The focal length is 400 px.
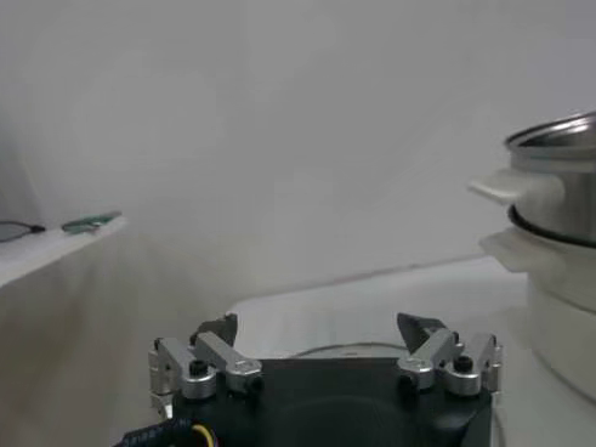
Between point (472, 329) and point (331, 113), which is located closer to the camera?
point (472, 329)

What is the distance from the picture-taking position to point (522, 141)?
407 millimetres

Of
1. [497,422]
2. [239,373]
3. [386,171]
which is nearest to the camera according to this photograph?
[239,373]

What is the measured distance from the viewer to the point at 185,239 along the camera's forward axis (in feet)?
2.409

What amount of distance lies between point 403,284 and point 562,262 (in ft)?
1.126

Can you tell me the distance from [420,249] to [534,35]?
0.366m

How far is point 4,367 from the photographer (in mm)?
846

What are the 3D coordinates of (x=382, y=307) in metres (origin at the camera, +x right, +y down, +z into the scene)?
(0.124, 0.123, 0.586)

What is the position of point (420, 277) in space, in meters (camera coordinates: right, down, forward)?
(0.201, 0.089, 0.658)

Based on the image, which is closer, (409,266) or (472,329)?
(472,329)

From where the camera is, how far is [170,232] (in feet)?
2.408

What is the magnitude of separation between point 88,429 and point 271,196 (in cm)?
67.5

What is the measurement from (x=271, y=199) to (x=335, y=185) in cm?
11.4

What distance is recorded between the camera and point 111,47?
2.174ft

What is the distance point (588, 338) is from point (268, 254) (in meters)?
0.503

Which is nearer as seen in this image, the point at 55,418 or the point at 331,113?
the point at 331,113

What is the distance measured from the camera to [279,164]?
68.4cm

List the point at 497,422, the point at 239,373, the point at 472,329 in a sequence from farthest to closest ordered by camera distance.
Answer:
the point at 472,329 → the point at 497,422 → the point at 239,373

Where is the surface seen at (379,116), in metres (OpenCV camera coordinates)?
(0.131, -0.173, 0.649)

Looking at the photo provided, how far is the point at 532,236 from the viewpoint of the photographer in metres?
0.334

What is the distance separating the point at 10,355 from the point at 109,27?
0.700m

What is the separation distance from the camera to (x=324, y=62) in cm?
63.6

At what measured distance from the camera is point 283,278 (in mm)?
735
